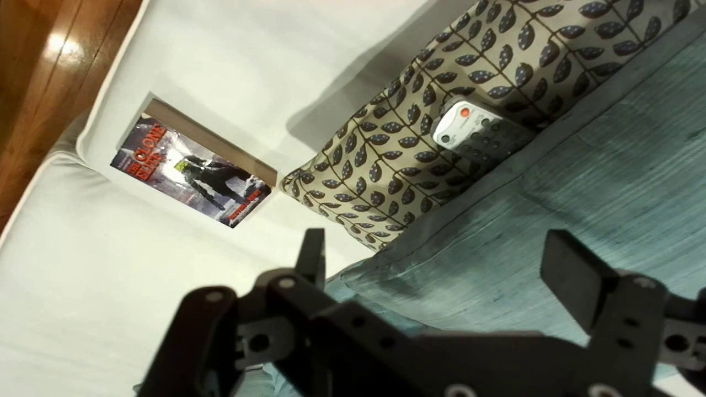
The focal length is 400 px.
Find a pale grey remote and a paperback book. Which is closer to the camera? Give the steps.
Pale grey remote: at (480, 132), depth ≈ 34.9 cm
Paperback book: at (193, 171), depth ≈ 51.5 cm
Compare the depths: 34.9 < 51.5
Closer to the camera: pale grey remote
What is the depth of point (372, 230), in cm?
43.3
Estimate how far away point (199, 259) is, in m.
0.661
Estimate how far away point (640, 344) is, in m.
0.084
